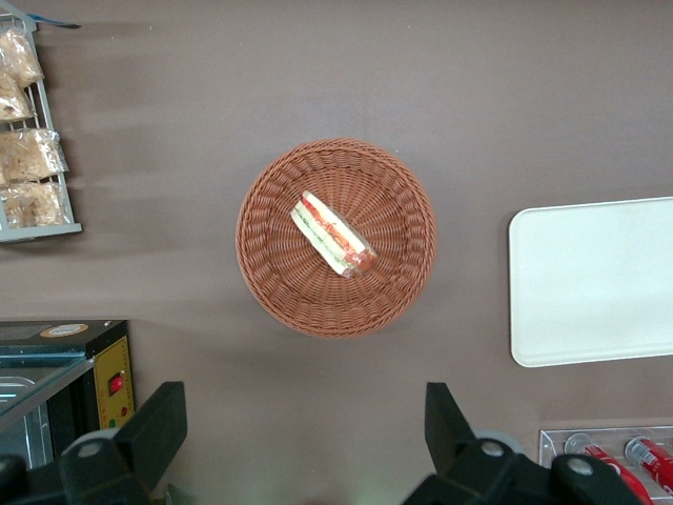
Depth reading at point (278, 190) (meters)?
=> 0.579 metres
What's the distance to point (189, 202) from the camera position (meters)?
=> 0.612 metres
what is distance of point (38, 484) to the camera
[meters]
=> 0.094 metres
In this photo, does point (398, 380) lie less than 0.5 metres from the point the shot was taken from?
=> no
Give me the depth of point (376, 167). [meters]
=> 0.570 metres
